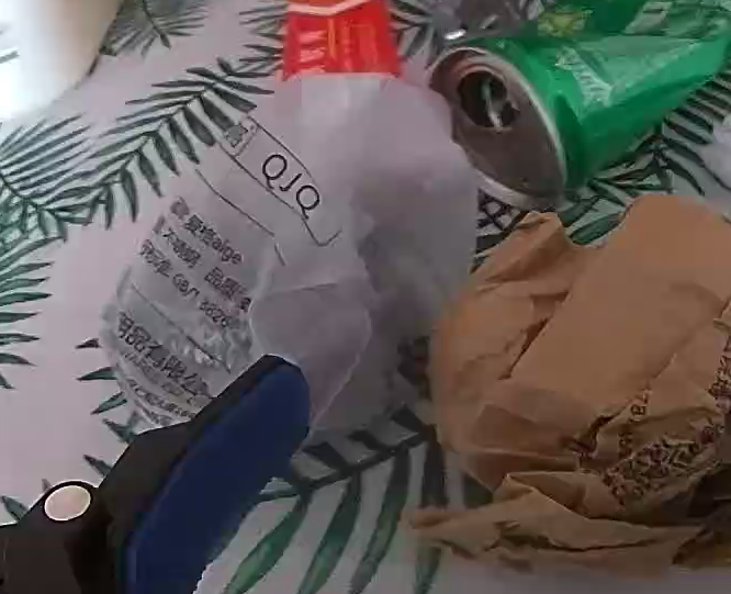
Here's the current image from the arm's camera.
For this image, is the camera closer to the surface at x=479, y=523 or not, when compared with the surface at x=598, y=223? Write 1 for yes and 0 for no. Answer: 1
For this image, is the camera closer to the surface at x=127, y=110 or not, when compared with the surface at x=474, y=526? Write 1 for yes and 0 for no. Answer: 0
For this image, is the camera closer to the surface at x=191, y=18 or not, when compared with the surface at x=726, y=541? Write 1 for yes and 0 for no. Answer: 0
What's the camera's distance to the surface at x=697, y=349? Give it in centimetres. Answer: In camera coordinates, the surface at x=697, y=349 has a depth of 9.8 centimeters.
